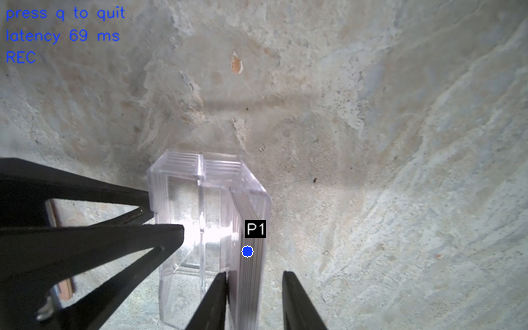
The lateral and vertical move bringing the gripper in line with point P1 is zero centimetres to the left and three centimetres up.
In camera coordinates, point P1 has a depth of seven centimetres.
